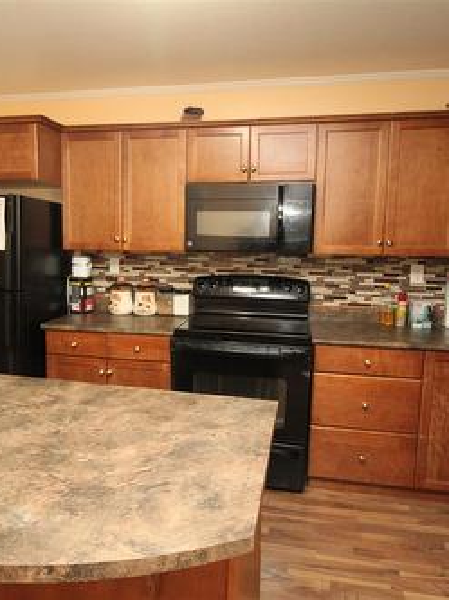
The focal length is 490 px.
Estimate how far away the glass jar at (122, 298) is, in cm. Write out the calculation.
Opposite edges: (120, 282), (120, 315)
Actual size ≈ 21.6 cm
Size in the image = 315 - 282 = 33 px
Depth = focal length · actual size / size in the image = 490 · 21.6 / 33 = 320.7 cm
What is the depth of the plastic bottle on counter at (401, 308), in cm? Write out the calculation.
Opposite edges: (402, 290), (399, 327)
Actual size ≈ 21.5 cm
Size in the image = √((402 - 399)² + (327 - 290)²) = 37 px
Depth = focal length · actual size / size in the image = 490 · 21.5 / 37 = 284.7 cm
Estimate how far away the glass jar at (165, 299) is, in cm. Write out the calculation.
Opposite edges: (166, 283), (165, 315)
Actual size ≈ 20.9 cm
Size in the image = √((166 - 165)² + (315 - 283)²) = 32 px
Depth = focal length · actual size / size in the image = 490 · 20.9 / 32 = 320.0 cm
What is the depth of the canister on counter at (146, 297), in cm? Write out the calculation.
Opposite edges: (145, 282), (145, 316)
Actual size ≈ 22.0 cm
Size in the image = 316 - 282 = 34 px
Depth = focal length · actual size / size in the image = 490 · 22.0 / 34 = 317.1 cm
